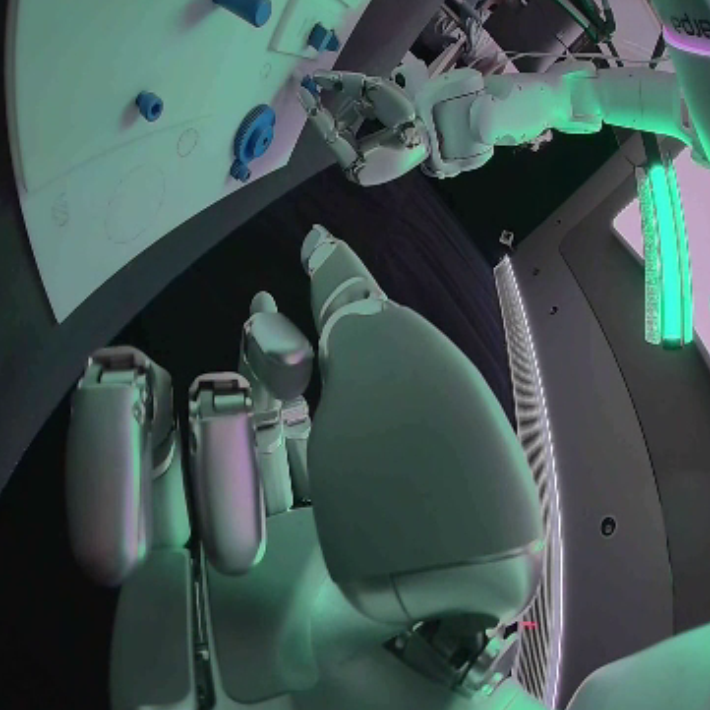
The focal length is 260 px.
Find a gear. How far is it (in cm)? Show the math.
Pixel: (254, 136)
Edge pixels: (233, 178), (268, 107)
Span in pixels = √((268 - 233)² + (178 - 107)²) = 79 px
Real span ≈ 7.7 cm
Depth = focal length × real span / span in pixels = 260 × 7.7 / 79 = 25.3 cm
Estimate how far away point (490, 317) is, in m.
2.285
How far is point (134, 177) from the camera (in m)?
0.152
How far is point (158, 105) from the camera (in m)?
0.111
